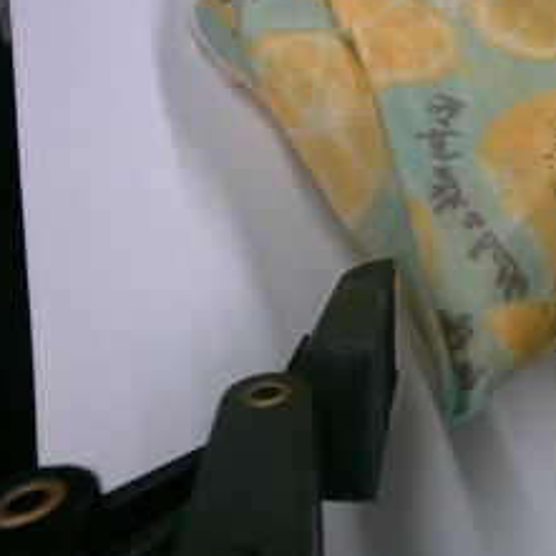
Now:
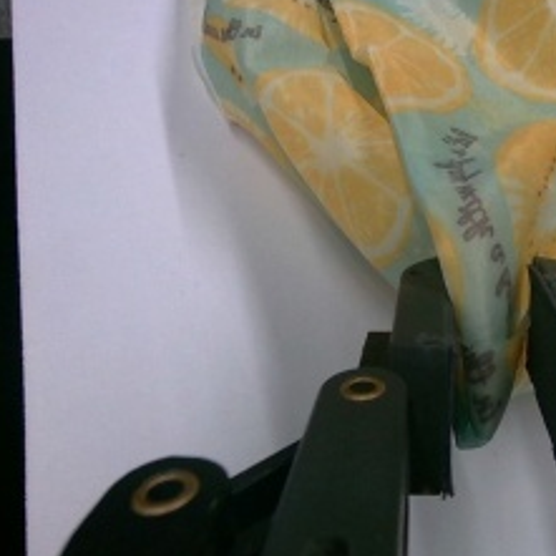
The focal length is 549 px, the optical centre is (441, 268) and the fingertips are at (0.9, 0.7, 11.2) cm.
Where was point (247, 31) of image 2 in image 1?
out of view
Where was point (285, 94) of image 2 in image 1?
[278, 59]
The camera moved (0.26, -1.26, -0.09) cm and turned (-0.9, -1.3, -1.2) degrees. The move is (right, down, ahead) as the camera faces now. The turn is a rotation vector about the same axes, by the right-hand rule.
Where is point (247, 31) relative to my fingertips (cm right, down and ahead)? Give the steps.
In image 1: out of view, so can't triangulate
Estimated depth ≈ 11.1 cm
Right of the camera = (x − centre x) × depth / focal length = (247 − 441) × 11.1 / 549 = -3.9 cm
Down from the camera = (y − centre y) × depth / focal length = (31 − 268) × 11.1 / 549 = -4.8 cm
Offset = (right, down, depth) − fingertips = (-3.9, -4.8, 11.1) − (0.9, 0.7, 11.2) = (-4.8, -5.5, -0.1) cm
If I closed now, would that point be between the fingertips? no
